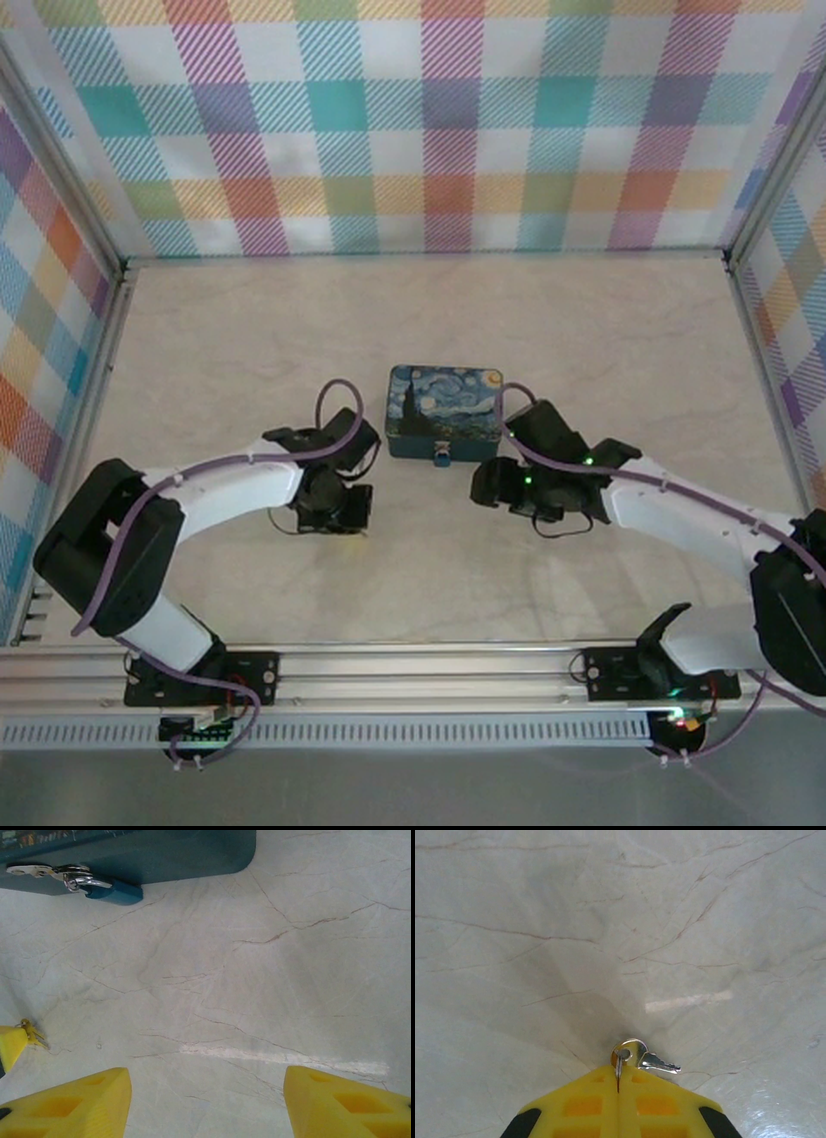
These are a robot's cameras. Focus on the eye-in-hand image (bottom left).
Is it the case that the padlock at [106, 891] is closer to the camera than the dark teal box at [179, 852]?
No.
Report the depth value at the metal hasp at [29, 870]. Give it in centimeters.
10.9 cm.
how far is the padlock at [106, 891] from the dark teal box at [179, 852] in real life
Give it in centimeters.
6.1 cm.
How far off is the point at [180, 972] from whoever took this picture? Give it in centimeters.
16.1 cm.
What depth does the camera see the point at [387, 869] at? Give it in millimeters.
109 mm.
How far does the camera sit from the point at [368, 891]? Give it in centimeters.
11.3 cm.
